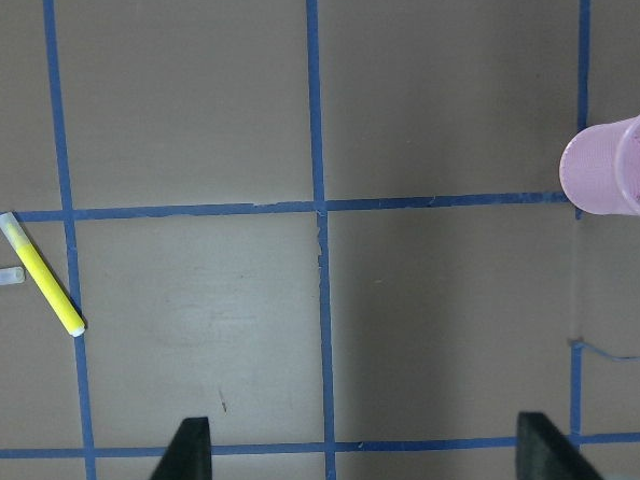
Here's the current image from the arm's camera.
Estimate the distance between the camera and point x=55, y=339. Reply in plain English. Point x=55, y=339 lies at roughly 48.8 cm from the camera.
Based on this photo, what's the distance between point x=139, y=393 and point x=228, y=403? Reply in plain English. The distance of point x=139, y=393 from point x=228, y=403 is about 8.9 cm.
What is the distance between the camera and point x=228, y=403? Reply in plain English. Seen from the camera, point x=228, y=403 lies at a depth of 49.1 cm.
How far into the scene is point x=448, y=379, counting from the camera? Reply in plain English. The distance between the camera and point x=448, y=379 comes out to 48.4 cm.
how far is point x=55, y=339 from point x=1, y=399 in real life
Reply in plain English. The direct distance between point x=1, y=399 and point x=55, y=339 works out to 8.6 cm.
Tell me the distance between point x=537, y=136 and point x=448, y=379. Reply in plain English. The vector from point x=537, y=136 to point x=448, y=379 has a length of 24.4 cm.
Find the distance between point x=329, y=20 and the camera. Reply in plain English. Measured from the camera, point x=329, y=20 is 45.4 cm away.
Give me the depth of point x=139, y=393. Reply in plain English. The depth of point x=139, y=393 is 49.2 cm.
